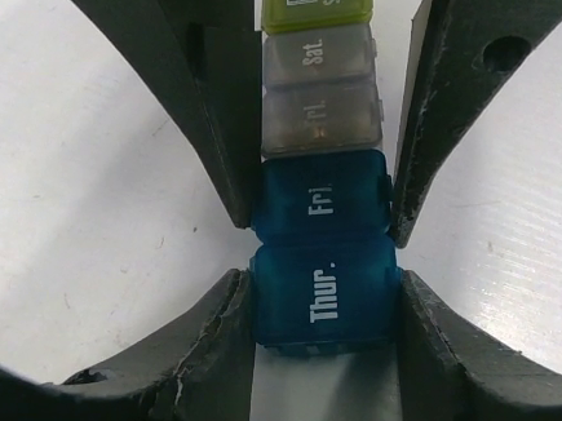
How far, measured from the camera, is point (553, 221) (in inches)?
5.91

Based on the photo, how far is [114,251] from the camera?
17.7 cm

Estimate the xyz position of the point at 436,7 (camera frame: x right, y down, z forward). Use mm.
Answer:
(25, -33, 80)

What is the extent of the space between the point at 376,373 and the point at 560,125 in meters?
0.106

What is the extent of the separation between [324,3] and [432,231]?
0.092 metres

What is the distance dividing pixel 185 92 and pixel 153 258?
0.262ft

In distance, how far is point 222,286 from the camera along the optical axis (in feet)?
0.425

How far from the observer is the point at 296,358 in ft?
0.479

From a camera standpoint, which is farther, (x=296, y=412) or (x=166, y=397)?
(x=296, y=412)

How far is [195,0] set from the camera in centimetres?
10.0

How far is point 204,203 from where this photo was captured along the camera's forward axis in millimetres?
179

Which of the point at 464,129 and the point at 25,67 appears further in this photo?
the point at 25,67

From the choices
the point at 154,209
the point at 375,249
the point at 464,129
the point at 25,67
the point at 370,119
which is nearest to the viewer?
the point at 464,129

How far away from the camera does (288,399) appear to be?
5.53 inches

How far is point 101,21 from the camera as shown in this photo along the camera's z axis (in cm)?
9.2

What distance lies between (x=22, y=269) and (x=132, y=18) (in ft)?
0.402

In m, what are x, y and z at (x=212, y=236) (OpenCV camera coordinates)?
(-0.023, 0.009, 0.172)

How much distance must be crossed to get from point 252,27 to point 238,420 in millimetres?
100

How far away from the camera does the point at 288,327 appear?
0.128 meters

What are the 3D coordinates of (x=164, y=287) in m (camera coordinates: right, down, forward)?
(-0.037, 0.025, 0.166)

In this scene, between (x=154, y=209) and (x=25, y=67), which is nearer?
(x=154, y=209)

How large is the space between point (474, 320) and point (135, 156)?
0.134m

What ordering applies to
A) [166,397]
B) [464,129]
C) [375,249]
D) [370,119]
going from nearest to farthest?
[166,397] < [464,129] < [375,249] < [370,119]
